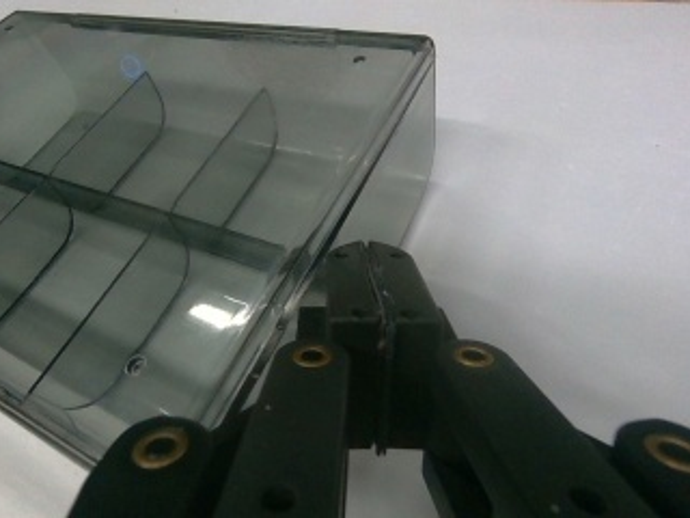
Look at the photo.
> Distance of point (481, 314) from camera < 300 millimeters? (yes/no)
Yes
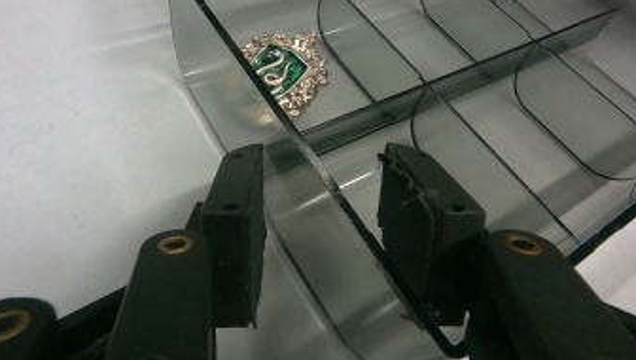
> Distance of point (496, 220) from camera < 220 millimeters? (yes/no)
Yes
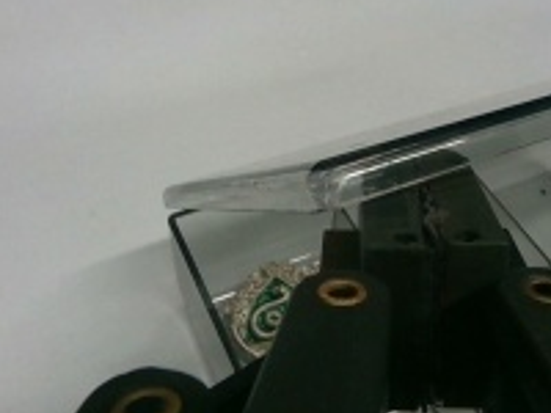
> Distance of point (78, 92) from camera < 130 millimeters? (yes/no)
No
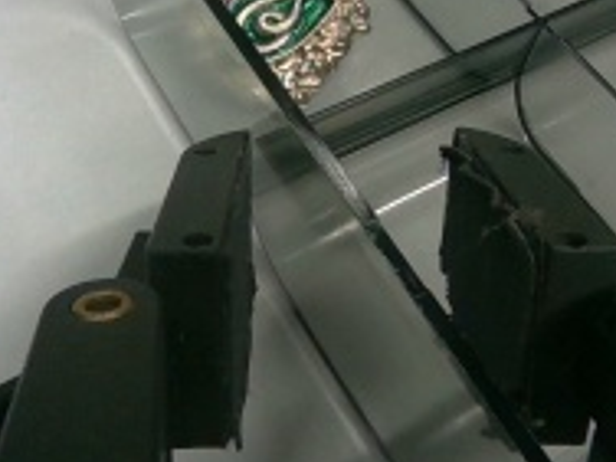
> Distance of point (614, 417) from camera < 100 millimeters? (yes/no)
Yes
